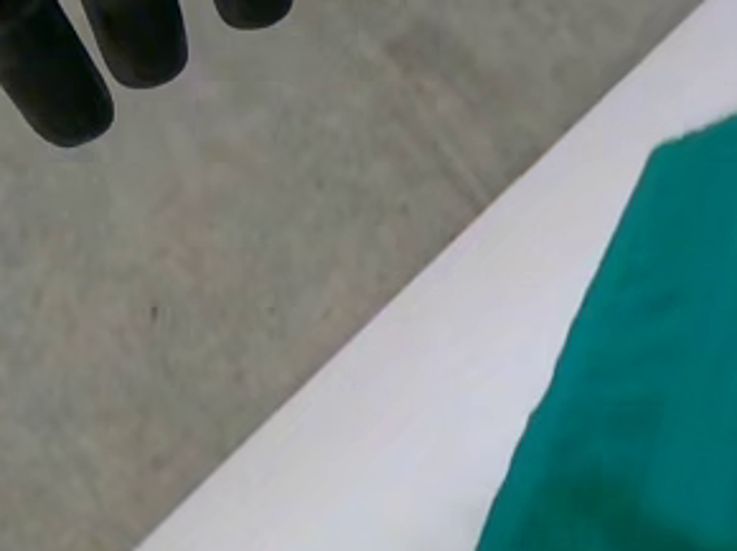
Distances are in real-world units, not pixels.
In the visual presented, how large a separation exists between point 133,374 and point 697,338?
1.253 feet

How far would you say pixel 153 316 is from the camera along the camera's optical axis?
0.627 meters

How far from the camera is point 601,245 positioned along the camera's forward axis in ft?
1.588

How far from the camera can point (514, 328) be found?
19.05 inches

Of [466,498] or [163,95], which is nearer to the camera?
[466,498]

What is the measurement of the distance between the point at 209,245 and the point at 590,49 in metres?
0.289

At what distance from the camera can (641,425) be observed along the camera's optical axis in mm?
337

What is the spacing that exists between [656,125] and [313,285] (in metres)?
0.236

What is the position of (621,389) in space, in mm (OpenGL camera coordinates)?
(94, -43, -363)

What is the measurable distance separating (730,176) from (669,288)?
0.245 ft

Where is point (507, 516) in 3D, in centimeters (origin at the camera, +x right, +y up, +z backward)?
(5.0, -8.7, -35.2)

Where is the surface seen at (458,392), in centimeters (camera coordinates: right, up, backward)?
(4.3, -5.6, -47.2)

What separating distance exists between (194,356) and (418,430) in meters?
0.212

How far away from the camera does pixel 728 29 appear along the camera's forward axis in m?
0.616

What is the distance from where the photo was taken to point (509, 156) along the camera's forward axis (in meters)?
0.680

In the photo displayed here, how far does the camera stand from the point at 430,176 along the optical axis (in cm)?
66.7

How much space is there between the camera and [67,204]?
1.989 feet

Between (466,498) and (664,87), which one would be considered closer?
(466,498)

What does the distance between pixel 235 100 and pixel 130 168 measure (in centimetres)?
7.5

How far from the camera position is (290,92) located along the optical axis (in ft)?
2.085

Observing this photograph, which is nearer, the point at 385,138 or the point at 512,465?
the point at 512,465
